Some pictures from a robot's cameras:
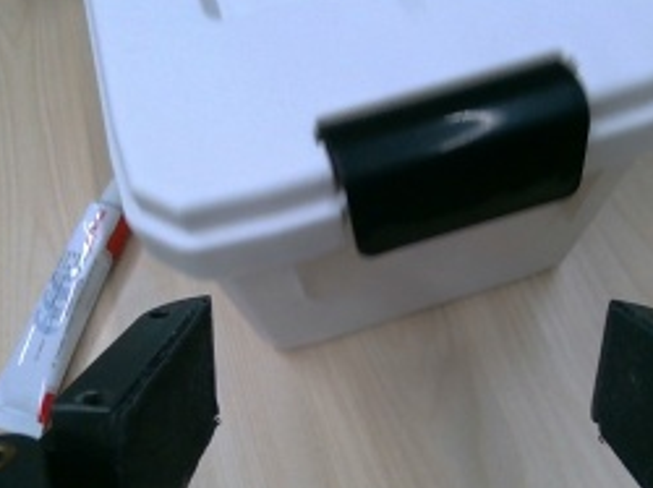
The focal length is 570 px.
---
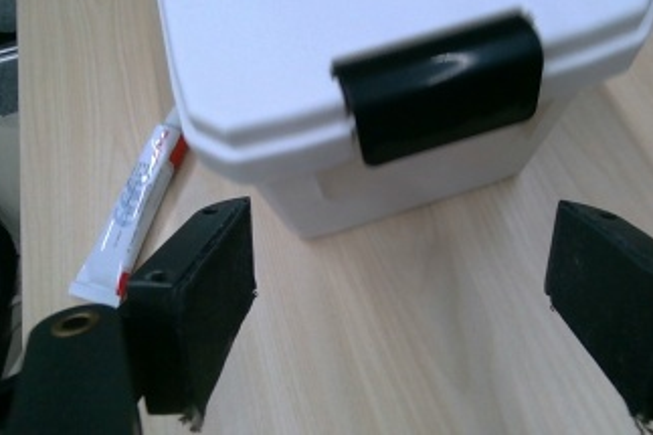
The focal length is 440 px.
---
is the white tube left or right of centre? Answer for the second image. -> left
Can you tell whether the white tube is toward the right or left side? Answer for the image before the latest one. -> left
